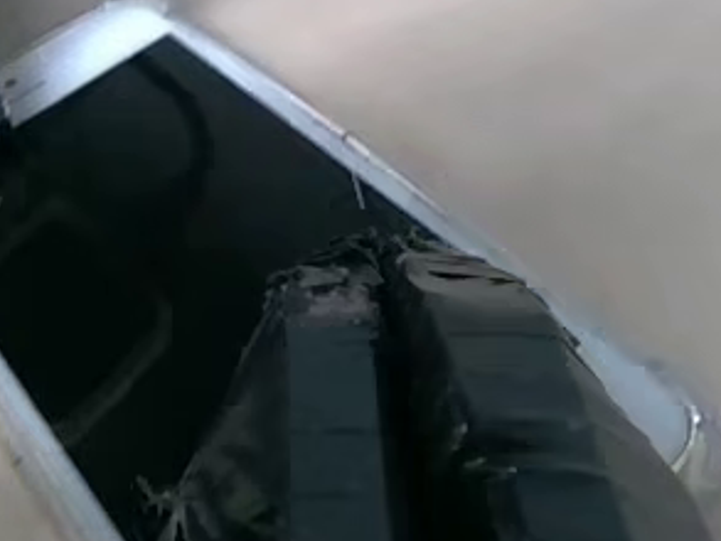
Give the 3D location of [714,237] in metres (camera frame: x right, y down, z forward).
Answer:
(0.042, -0.004, 0.119)

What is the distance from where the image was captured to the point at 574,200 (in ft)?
0.410

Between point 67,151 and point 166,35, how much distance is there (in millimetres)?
28

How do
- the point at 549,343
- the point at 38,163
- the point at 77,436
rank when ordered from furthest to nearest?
the point at 38,163 > the point at 77,436 > the point at 549,343

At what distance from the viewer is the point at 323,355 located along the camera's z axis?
0.071 metres

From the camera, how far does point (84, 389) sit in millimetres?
115

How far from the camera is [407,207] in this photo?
126mm

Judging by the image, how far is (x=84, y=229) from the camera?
0.424 ft

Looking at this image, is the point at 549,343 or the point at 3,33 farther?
the point at 3,33

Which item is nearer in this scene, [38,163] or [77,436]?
[77,436]

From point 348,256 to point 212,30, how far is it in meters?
0.073

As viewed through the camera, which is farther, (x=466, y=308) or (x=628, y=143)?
(x=628, y=143)

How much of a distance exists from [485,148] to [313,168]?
0.023 meters

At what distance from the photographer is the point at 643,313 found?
11.5cm

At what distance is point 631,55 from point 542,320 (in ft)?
0.244

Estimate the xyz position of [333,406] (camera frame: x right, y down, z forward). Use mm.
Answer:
(-2, 9, 66)

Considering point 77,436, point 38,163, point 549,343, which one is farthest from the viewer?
point 38,163

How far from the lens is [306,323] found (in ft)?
0.250

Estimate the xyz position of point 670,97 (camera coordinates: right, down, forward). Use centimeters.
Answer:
(4.2, -2.4, 13.3)

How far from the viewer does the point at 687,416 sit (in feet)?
0.351

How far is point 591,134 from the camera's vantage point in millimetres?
131
